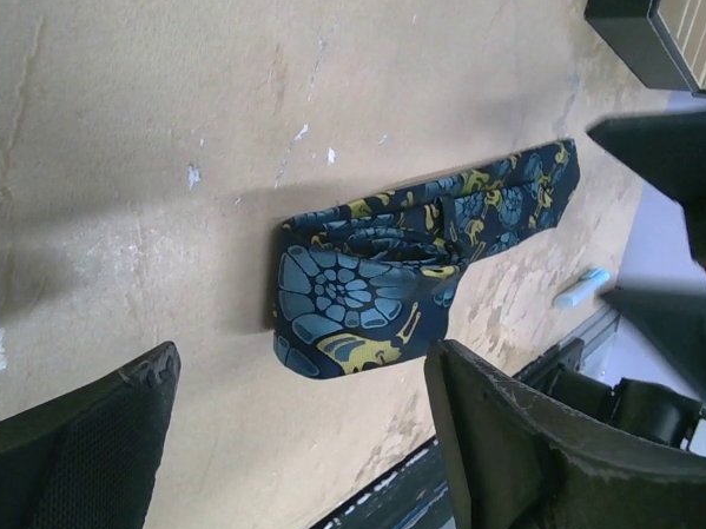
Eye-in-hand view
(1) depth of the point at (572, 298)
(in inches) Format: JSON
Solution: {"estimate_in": 22.2}
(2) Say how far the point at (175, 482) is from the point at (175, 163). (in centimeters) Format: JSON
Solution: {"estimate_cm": 13.8}
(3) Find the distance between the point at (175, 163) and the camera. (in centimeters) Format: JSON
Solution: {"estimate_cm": 17.4}
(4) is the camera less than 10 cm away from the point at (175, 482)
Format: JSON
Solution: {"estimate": false}
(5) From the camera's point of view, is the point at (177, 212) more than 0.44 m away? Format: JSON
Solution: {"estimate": false}
